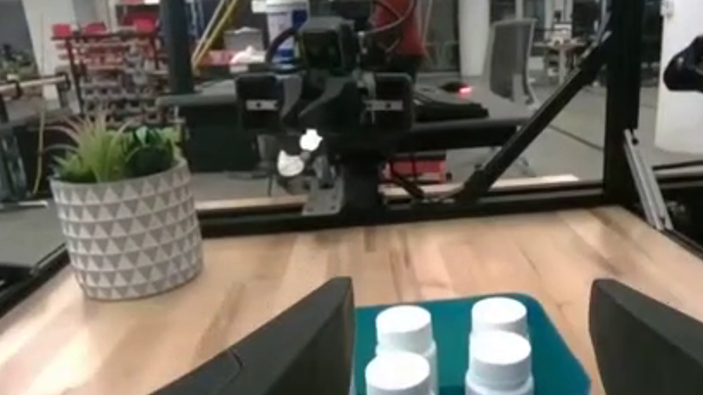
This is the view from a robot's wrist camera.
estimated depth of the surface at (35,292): 77.1 cm
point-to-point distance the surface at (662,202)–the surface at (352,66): 52.1 cm
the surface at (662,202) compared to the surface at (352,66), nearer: The surface at (352,66)
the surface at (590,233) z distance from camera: 79.2 cm
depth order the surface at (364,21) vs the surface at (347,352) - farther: The surface at (364,21)
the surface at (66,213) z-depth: 66.2 cm
